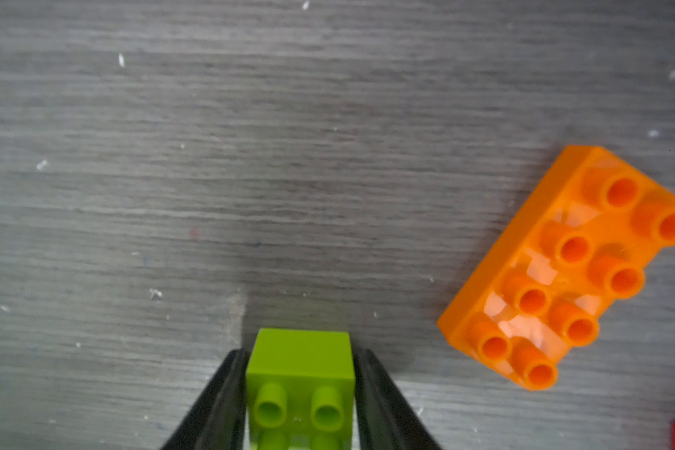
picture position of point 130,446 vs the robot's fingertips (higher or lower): lower
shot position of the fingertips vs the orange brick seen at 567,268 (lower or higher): lower
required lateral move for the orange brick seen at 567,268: right
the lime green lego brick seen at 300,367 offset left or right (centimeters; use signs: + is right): -0.3
